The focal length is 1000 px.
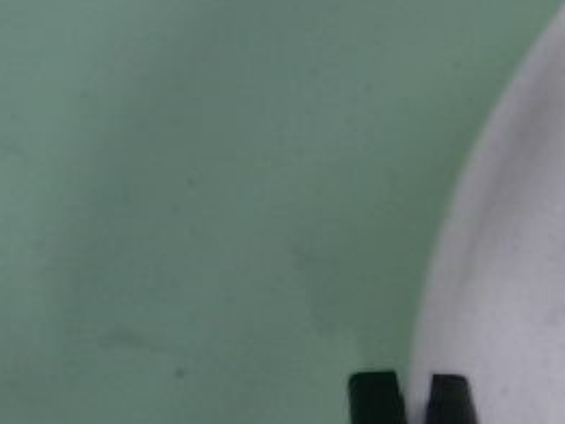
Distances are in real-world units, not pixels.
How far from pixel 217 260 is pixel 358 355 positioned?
32 mm

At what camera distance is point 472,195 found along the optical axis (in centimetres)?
17.9

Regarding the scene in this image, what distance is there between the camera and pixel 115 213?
0.166 metres

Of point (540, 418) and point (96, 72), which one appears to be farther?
point (540, 418)

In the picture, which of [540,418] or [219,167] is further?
[540,418]

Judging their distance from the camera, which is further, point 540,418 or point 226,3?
point 540,418

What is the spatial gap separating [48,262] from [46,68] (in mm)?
31

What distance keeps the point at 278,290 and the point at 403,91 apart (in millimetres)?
42

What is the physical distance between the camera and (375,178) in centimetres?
17.9

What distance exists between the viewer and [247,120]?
6.72 inches

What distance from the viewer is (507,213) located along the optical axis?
18.4 centimetres

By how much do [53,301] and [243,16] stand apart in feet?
0.185

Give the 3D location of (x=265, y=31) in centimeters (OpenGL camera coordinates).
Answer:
(-0.3, 3.1, -17.0)

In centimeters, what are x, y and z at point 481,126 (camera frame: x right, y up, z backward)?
(3.6, 1.6, -18.2)

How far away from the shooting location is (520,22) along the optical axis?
0.185 m

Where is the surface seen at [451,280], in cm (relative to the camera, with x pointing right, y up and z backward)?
(3.0, -1.2, -18.0)

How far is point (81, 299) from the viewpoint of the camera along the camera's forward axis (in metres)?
0.166

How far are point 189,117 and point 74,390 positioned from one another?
0.048 metres

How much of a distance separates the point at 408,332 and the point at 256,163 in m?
0.042

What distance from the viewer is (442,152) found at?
0.182 m

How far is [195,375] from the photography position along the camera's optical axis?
173mm
